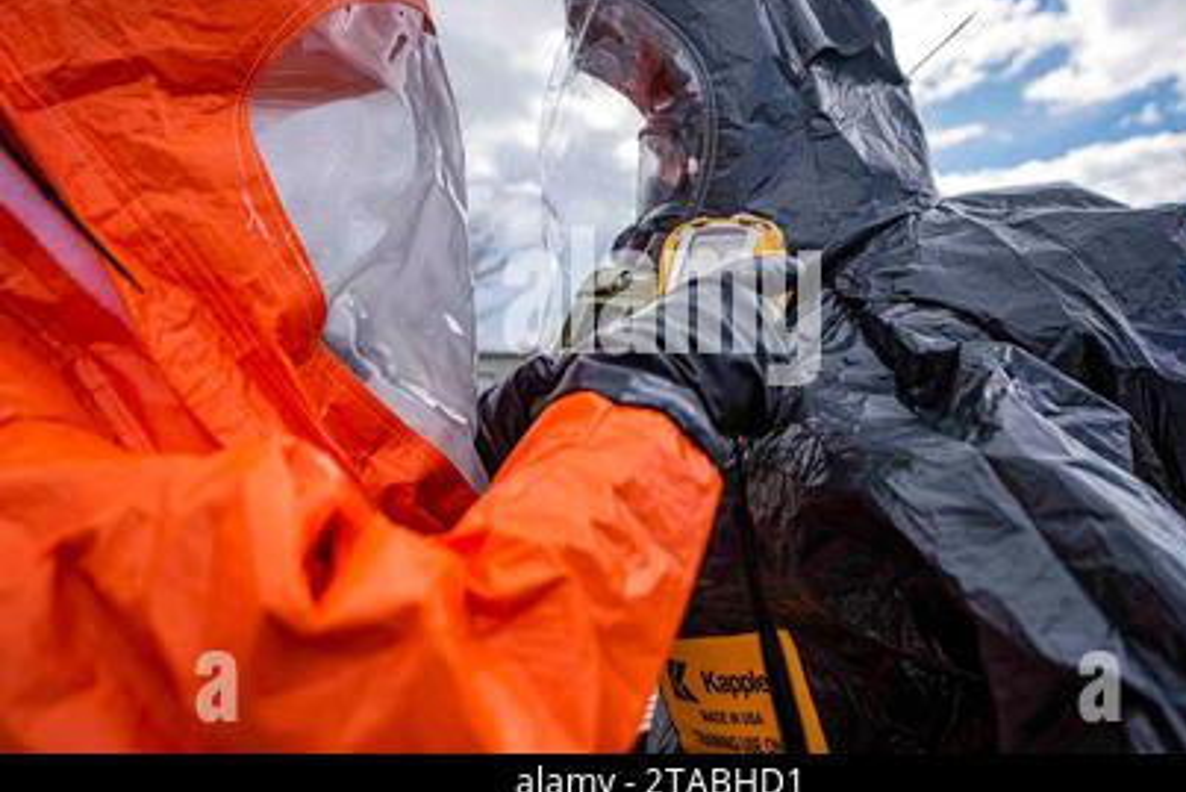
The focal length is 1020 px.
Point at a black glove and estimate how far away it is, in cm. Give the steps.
Pixel: (663, 363)
Endpoints: (481, 422), (781, 328)
Apparent size = √((781 - 481)² + (422 - 328)²) = 314 px
Physical size ≈ 20.1 cm
Distance = focal length · physical size / apparent size = 1020 · 20.1 / 314 = 65.3 cm
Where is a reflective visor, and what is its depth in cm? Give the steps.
Pixel: (619, 128)
Endpoints: (554, 322), (640, 4)
Apparent size = √((640 - 554)² + (322 - 4)²) = 329 px
Physical size ≈ 36.8 cm
Distance = focal length · physical size / apparent size = 1020 · 36.8 / 329 = 114.1 cm
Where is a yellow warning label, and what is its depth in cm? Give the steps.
Pixel: (734, 696)
Endpoints: (666, 672), (822, 728)
Apparent size = √((822 - 666)² + (728 - 672)²) = 166 px
Physical size ≈ 13.9 cm
Distance = focal length · physical size / apparent size = 1020 · 13.9 / 166 = 85.4 cm
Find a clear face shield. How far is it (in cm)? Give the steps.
Pixel: (381, 210)
Endpoints: (334, 16), (475, 481)
Apparent size = √((475 - 334)² + (481 - 16)²) = 486 px
Physical size ≈ 36.4 cm
Distance = focal length · physical size / apparent size = 1020 · 36.4 / 486 = 76.4 cm
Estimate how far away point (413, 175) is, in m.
0.804
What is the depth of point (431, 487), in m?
0.712
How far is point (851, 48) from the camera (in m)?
1.042
